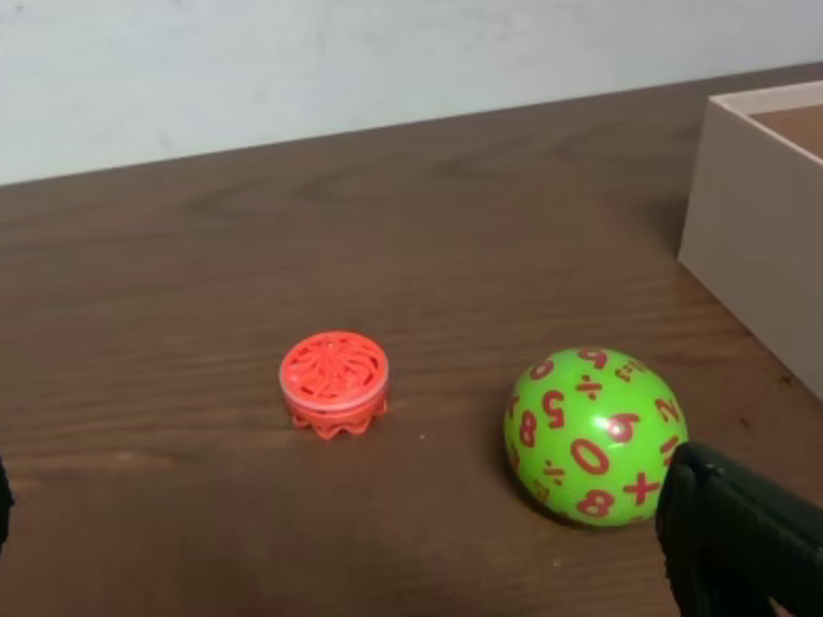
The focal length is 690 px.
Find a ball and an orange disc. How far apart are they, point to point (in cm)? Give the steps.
Ball: pixel (597, 427), depth ≈ 23.5 cm
Orange disc: pixel (331, 372), depth ≈ 32.1 cm
Difference in the image plane ≈ 8.9 cm
Depth difference = 32.1 − 23.5 = 8.6 cm
Total distance = √(difference in the image plane² + depth difference²) = √(8.9² + 8.6²) = 12.4 cm
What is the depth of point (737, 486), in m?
0.08
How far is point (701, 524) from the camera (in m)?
0.09
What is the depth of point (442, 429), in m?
0.32
